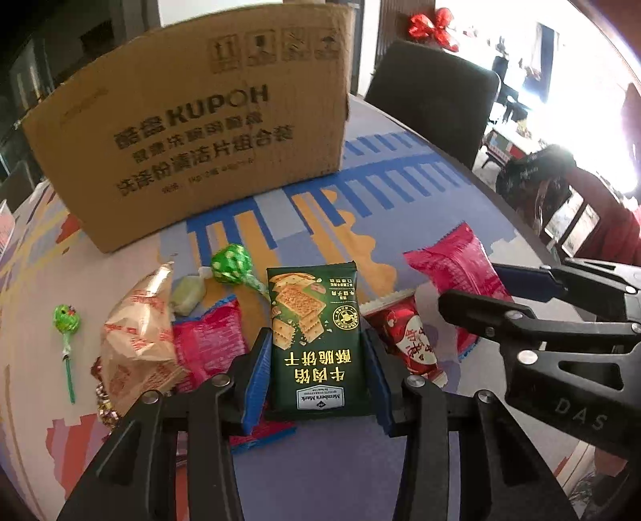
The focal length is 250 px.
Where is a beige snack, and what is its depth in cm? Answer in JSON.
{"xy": [297, 301], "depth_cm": 12.6}
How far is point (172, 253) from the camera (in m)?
0.17
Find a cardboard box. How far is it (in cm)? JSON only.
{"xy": [210, 111], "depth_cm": 11.8}
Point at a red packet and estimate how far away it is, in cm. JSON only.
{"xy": [457, 263], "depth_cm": 11.8}
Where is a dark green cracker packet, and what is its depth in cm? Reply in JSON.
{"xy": [317, 355], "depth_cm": 11.1}
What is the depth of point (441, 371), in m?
0.12
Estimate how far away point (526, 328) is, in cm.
6.4
